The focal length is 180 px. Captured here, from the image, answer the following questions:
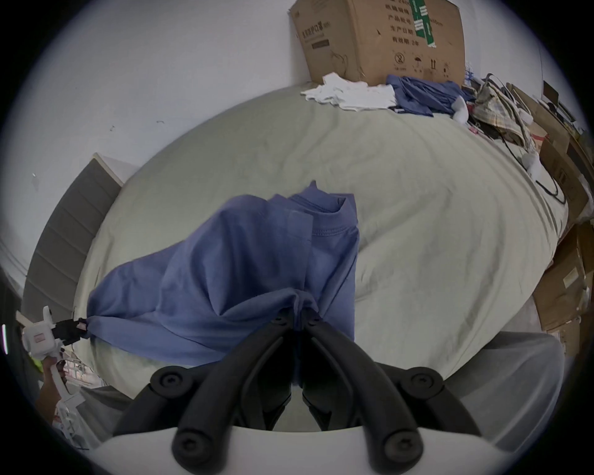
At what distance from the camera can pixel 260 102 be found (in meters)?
0.626

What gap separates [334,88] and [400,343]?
60.1cm

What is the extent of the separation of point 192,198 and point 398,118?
1.546 ft

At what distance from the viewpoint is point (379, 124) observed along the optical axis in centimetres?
28.6

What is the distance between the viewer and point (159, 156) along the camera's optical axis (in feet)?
2.322

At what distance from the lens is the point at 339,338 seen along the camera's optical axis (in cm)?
7.1

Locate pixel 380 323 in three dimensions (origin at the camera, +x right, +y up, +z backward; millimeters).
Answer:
(70, -72, -126)

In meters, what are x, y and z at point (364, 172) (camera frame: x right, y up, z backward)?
(0.093, 0.091, -0.220)

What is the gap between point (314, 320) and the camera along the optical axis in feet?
0.292

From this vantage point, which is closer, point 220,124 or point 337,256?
point 337,256

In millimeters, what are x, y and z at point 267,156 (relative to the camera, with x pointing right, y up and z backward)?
(-54, 150, -301)

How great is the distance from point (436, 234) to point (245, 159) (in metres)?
0.340

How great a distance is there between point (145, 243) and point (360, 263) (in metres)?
0.393

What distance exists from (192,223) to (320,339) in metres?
0.267

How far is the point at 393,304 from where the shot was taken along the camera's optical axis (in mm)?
131

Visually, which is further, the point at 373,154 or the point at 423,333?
the point at 373,154

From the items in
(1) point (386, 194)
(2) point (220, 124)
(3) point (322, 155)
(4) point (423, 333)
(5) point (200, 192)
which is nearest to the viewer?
(4) point (423, 333)

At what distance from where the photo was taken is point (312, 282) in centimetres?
14.9

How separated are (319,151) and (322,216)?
0.159 m

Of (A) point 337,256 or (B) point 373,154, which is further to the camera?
(B) point 373,154

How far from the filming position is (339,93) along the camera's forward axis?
0.363 metres

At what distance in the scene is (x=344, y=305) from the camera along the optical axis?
0.446 feet

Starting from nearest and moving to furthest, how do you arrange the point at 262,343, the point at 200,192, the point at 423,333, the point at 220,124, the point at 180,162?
the point at 262,343 < the point at 423,333 < the point at 200,192 < the point at 180,162 < the point at 220,124
